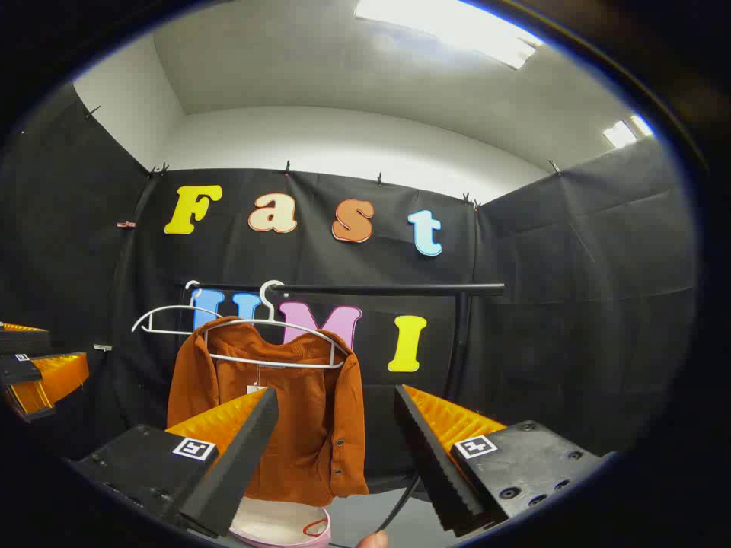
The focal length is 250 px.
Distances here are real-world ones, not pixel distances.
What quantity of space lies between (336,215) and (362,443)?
1.04 meters

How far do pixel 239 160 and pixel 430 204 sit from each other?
1.15 m

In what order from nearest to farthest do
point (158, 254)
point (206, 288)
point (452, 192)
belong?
1. point (206, 288)
2. point (158, 254)
3. point (452, 192)

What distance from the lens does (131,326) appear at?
0.70 metres

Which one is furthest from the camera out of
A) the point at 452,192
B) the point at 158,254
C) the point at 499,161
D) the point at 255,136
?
the point at 499,161

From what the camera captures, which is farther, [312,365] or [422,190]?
[422,190]

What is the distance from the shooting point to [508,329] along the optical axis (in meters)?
1.03

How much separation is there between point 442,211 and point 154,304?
1.61 meters

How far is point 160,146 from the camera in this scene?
0.91 metres

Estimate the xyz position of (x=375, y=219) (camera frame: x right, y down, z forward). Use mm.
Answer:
(56, -309, 1197)

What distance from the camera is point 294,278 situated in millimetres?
1004

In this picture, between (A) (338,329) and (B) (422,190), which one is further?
(B) (422,190)

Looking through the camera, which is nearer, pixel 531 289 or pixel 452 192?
pixel 531 289

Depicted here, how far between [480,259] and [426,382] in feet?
2.73

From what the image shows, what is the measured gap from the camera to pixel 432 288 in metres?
0.35

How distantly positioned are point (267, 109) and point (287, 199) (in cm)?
109.7

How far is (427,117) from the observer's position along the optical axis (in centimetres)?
195.7

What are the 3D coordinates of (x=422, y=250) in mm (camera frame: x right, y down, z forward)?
(299, -140, 1232)

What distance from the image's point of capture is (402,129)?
1801mm

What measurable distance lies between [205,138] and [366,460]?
231.5cm

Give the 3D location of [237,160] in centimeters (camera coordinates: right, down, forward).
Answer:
(-71.5, -75.7, 112.7)

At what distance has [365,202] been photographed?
1.21 m

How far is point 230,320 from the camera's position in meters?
0.41
